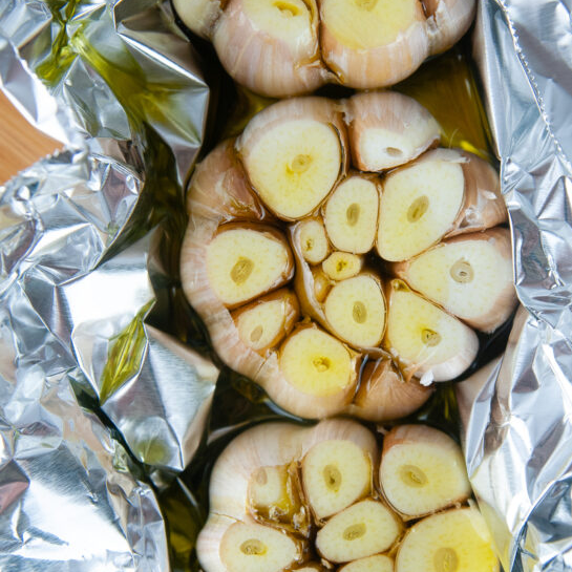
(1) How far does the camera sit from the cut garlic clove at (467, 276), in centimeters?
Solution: Around 21.4 cm.
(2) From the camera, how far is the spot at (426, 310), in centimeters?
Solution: Around 21.5 cm.
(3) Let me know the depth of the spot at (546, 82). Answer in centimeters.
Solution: Around 20.4 cm.
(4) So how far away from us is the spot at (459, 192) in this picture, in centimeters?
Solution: Around 21.3 cm.
